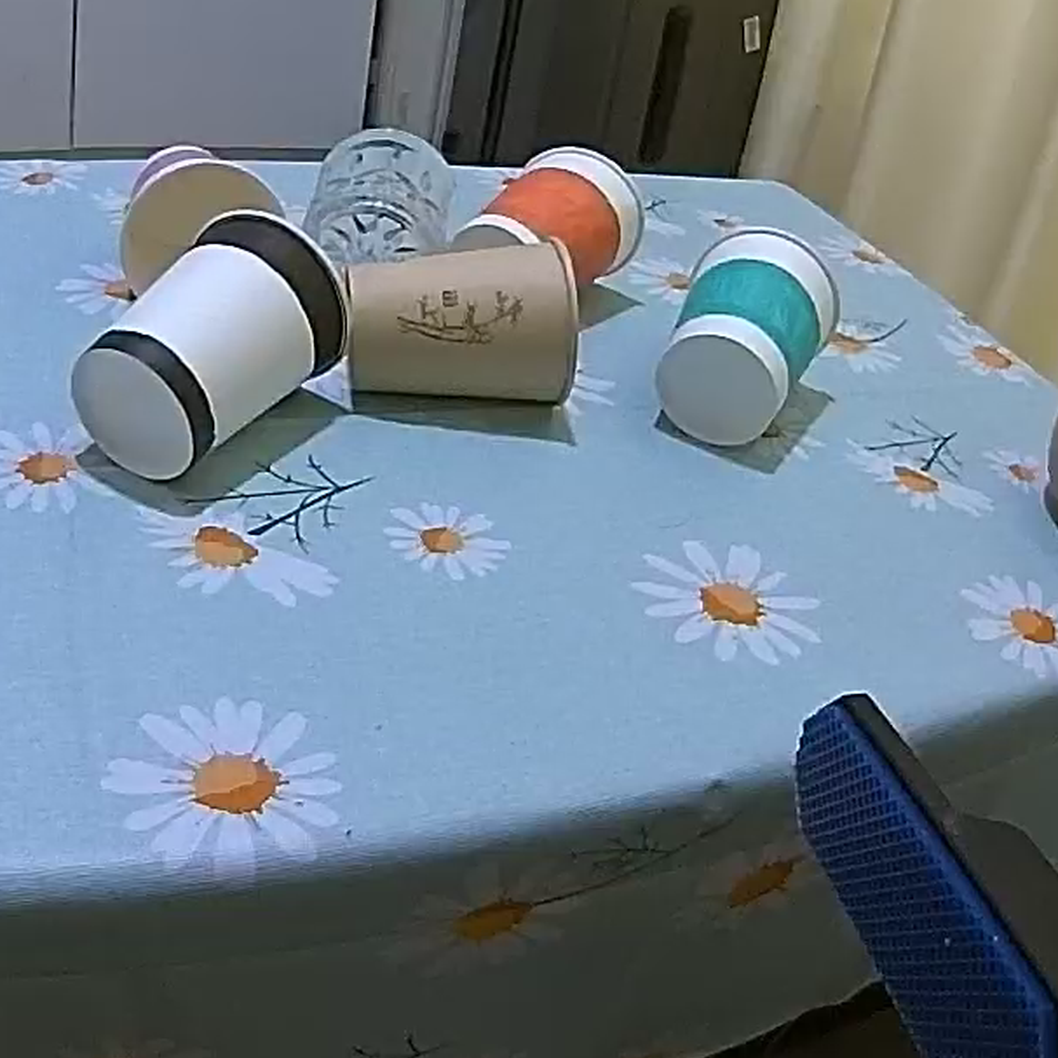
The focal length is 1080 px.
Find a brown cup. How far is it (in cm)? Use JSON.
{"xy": [490, 326], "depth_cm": 41.5}
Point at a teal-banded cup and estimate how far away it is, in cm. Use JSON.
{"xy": [762, 304], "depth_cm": 43.3}
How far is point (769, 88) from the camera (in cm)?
141.1
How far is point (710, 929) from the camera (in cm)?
33.6
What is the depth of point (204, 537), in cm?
35.5
